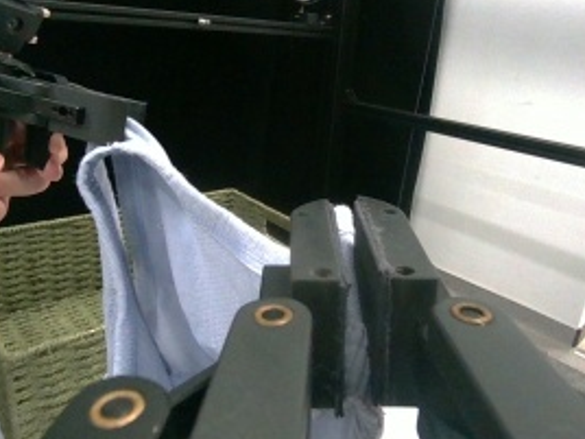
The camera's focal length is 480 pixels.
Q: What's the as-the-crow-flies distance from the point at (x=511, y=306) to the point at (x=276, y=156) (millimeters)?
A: 1092 mm.
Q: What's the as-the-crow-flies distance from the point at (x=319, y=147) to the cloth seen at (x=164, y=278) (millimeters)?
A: 1541 mm.
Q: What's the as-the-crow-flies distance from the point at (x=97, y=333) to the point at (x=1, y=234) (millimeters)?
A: 258 mm.
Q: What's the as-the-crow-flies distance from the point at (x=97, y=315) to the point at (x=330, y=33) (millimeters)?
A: 1201 mm.
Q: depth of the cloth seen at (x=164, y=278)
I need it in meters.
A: 0.159 m.
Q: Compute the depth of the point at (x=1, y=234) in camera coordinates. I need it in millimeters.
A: 563 mm.
